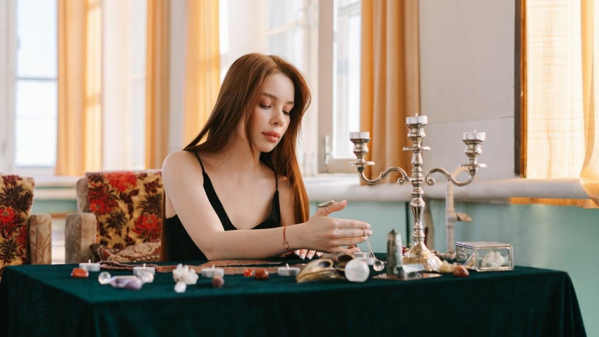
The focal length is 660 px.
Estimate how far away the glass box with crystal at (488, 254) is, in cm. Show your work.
Endpoints: (455, 256), (513, 256)
Real size ~ 12.4 cm
Apparent size = 513 - 455 = 58 px
Depth = focal length * real size / apparent size = 660 * 12.4 / 58 = 141.1 cm
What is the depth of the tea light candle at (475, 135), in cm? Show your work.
Endpoints: (462, 135), (485, 136)
Real size ~ 5.2 cm
Apparent size = sqrt((485 - 462)**2 + (136 - 135)**2) = 23 px
Depth = focal length * real size / apparent size = 660 * 5.2 / 23 = 149.2 cm
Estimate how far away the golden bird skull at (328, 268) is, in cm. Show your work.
Endpoints: (295, 280), (354, 257)
Real size ~ 11.8 cm
Apparent size = sqrt((354 - 295)**2 + (280 - 257)**2) = 63 px
Depth = focal length * real size / apparent size = 660 * 11.8 / 63 = 123.6 cm
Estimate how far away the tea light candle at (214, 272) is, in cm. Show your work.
Endpoints: (200, 273), (224, 270)
Real size ~ 4.6 cm
Apparent size = sqrt((224 - 200)**2 + (273 - 270)**2) = 24 px
Depth = focal length * real size / apparent size = 660 * 4.6 / 24 = 126.5 cm
